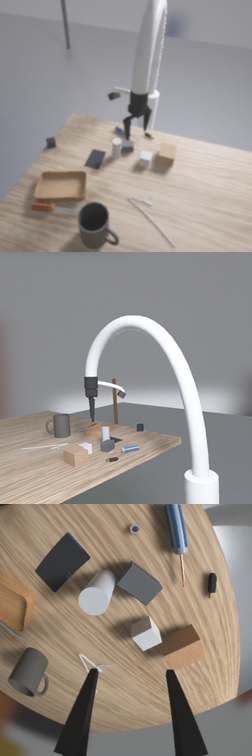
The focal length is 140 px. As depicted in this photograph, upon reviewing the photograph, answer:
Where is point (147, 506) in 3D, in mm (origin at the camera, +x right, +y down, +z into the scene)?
(25, -159, 127)

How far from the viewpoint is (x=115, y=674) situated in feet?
1.090

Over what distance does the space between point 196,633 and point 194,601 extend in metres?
0.055

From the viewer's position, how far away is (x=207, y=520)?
12.7cm

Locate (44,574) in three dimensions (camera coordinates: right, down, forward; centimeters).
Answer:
(-13.1, -8.9, 18.3)

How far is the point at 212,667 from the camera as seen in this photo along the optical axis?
32.1 cm

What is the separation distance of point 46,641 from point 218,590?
0.355 meters

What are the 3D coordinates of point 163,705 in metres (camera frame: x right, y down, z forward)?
(0.144, 0.294, 0.468)

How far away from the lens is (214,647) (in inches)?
10.73

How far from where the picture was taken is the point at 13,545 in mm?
147

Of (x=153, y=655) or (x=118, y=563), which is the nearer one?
(x=118, y=563)

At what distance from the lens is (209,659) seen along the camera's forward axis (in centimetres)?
29.8

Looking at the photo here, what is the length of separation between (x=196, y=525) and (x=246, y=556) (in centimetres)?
135.6

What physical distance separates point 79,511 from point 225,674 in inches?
20.84

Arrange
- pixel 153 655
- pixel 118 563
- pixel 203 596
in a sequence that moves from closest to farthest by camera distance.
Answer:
pixel 118 563 < pixel 203 596 < pixel 153 655

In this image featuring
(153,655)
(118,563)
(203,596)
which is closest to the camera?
(118,563)

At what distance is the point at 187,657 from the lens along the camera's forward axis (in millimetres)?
227

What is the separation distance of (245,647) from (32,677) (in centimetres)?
239.6

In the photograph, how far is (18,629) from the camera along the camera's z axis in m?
0.229

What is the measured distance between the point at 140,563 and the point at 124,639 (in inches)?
5.57

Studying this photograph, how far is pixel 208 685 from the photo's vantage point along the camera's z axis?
1.265 feet
